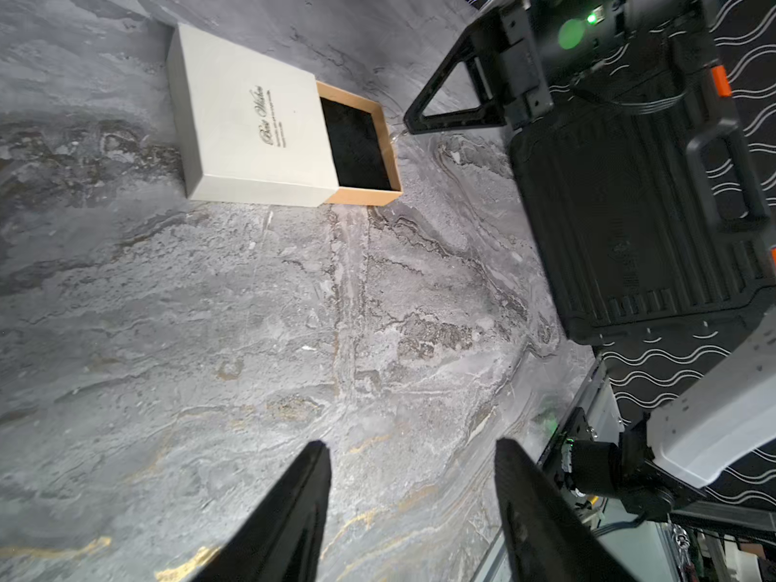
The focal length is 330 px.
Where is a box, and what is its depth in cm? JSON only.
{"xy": [264, 152], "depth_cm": 21.1}
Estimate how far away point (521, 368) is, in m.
0.453
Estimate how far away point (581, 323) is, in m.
0.554
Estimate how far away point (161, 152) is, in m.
0.201
